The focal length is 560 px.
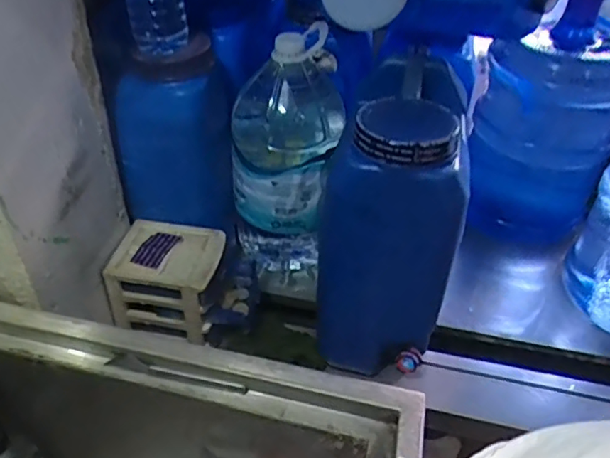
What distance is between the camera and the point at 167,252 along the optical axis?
87.2cm

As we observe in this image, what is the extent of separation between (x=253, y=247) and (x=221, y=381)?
0.433 metres

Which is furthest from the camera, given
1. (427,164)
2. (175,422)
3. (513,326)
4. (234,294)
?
(513,326)

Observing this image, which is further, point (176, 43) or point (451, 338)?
point (451, 338)

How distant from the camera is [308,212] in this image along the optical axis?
93.5 cm

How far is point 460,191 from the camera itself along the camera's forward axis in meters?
0.658

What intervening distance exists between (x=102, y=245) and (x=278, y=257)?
326mm

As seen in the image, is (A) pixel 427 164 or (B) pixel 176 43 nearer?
(A) pixel 427 164

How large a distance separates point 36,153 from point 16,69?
0.102 meters

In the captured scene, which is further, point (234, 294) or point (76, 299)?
point (234, 294)

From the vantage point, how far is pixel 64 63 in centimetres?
65.6

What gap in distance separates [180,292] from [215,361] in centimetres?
24.4

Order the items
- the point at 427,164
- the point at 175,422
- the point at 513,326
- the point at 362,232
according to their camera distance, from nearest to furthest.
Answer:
the point at 427,164, the point at 362,232, the point at 175,422, the point at 513,326

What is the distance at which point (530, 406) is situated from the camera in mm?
879

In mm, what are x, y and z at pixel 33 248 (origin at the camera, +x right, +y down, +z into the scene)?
(-331, 24, 659)

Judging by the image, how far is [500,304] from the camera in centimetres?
120.2

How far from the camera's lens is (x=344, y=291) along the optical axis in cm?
82.0

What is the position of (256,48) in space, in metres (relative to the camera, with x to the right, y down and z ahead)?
(-0.083, -0.308, 0.956)

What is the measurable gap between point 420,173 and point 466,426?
45.1 cm

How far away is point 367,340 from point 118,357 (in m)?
0.378

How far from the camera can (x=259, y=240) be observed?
3.319ft

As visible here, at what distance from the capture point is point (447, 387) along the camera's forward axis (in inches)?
35.09

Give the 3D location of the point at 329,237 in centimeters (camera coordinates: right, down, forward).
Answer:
(3.3, 1.1, 77.0)
